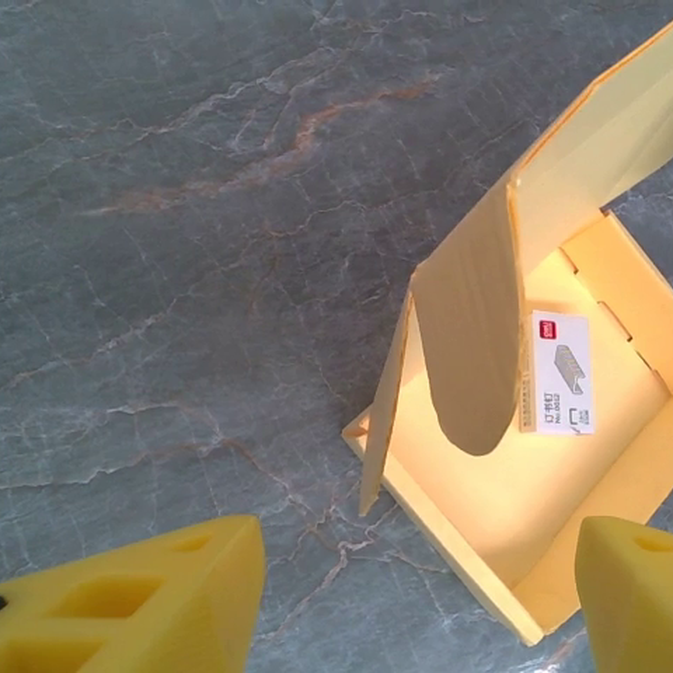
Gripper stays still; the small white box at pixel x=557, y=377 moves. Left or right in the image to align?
left
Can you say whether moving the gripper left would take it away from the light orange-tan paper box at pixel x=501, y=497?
yes
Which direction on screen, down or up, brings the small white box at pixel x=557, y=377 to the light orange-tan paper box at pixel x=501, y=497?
down
